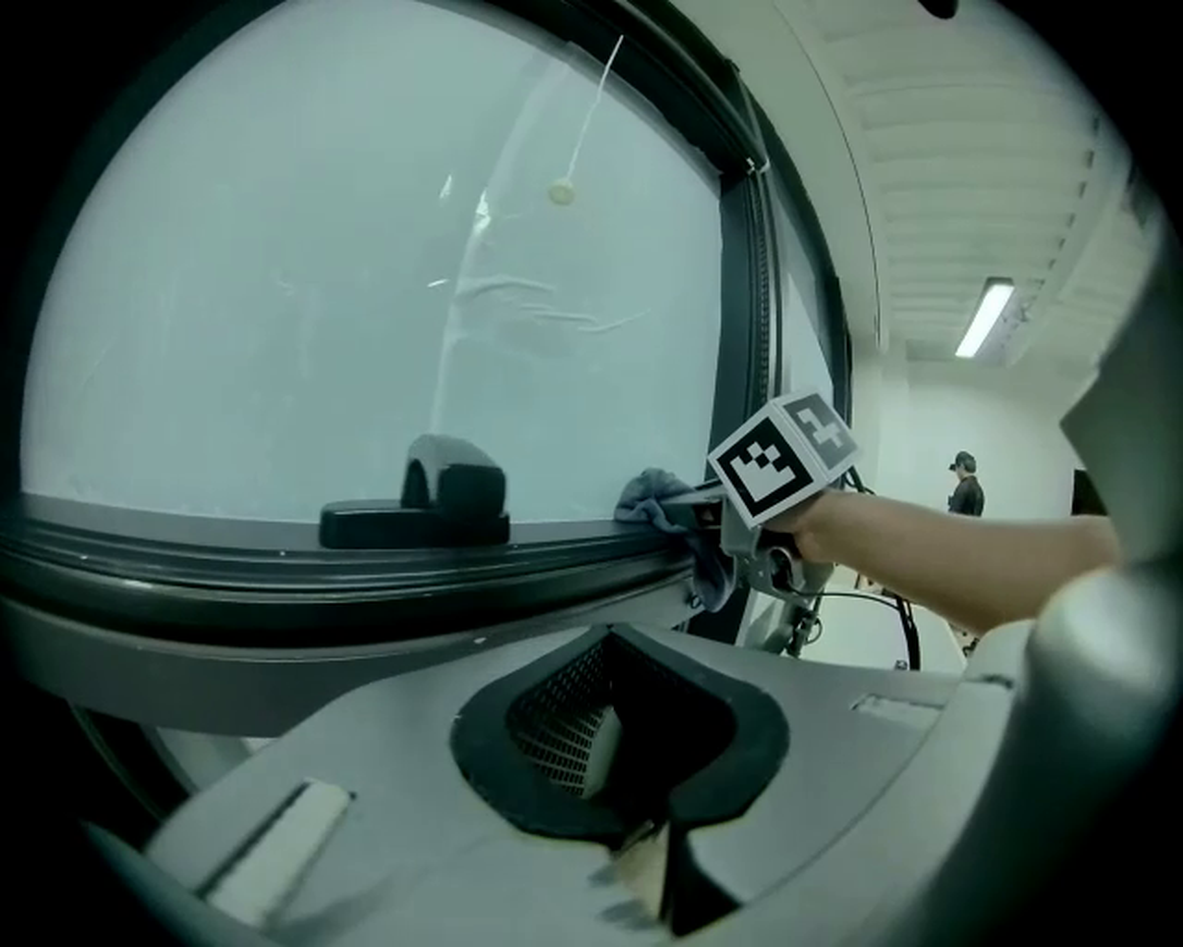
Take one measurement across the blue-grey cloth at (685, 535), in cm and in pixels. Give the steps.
True size ≈ 16.0 cm
Edge pixels: (632, 481), (735, 585)
Size in the image = √((735 - 632)² + (585 - 481)²) = 146 px
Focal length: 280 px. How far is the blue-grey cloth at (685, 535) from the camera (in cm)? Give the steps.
Depth = focal length × true size / size in the image = 280 × 16.0 / 146 = 30.7 cm
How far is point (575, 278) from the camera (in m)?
0.241
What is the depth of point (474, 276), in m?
0.185
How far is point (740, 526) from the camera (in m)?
0.203
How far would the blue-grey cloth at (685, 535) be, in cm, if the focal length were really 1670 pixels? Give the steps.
Depth = focal length × true size / size in the image = 1670 × 16.0 / 146 = 183.0 cm
